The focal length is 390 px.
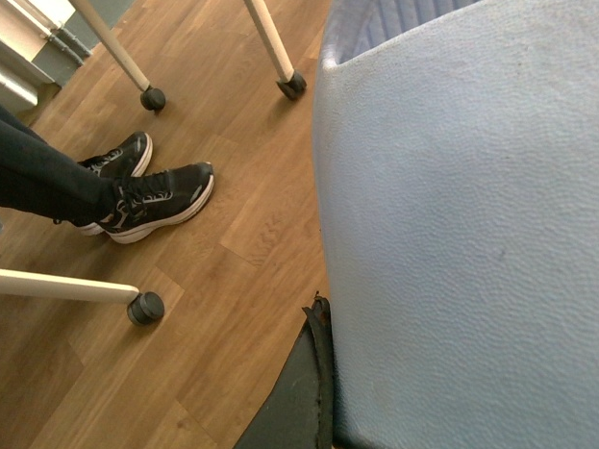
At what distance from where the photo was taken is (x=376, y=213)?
0.065 meters

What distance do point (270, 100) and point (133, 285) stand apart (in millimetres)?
478

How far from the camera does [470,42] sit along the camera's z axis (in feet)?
0.200

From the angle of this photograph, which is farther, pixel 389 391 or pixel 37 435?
pixel 37 435

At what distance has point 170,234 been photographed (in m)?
0.786

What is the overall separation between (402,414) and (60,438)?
2.784ft

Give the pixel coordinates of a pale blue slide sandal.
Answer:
(466, 233)

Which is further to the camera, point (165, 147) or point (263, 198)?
point (165, 147)

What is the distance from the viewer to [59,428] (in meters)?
0.698

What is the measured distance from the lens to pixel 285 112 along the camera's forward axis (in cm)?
79.2

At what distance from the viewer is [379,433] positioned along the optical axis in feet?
0.209

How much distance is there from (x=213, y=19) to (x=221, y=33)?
0.306ft

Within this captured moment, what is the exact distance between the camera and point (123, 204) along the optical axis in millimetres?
745

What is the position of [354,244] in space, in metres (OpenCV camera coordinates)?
(0.010, 0.004, 0.068)

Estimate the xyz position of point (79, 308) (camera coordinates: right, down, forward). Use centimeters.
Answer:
(-47.4, 18.0, 82.0)

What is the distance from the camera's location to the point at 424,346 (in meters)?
0.062

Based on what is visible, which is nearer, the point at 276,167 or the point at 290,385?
the point at 290,385
